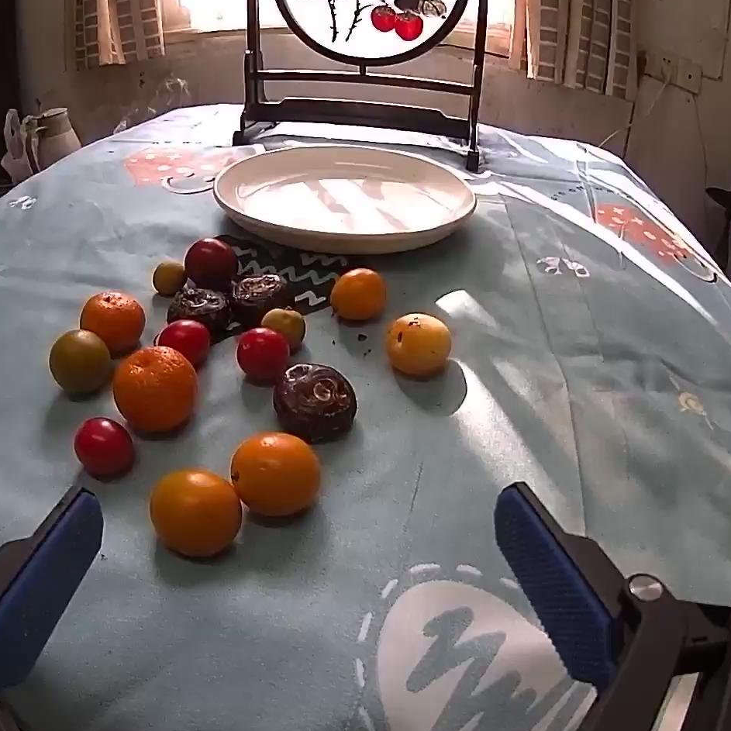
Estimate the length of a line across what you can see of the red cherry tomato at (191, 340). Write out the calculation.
Physical size ≈ 3.0 cm
Edges: (166, 326), (208, 350)
Size in pixels = √((208 - 166)² + (350 - 326)²) = 48 px
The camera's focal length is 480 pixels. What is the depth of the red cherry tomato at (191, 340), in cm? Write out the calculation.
Distance = focal length × physical size / size in pixels = 480 × 3.0 / 48 = 30.0 cm
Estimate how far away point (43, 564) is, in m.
0.08
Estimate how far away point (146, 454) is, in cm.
23.7
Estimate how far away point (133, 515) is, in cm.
20.5
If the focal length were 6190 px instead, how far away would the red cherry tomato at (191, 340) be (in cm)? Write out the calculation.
Distance = focal length × physical size / size in pixels = 6190 × 3.0 / 48 = 386.9 cm
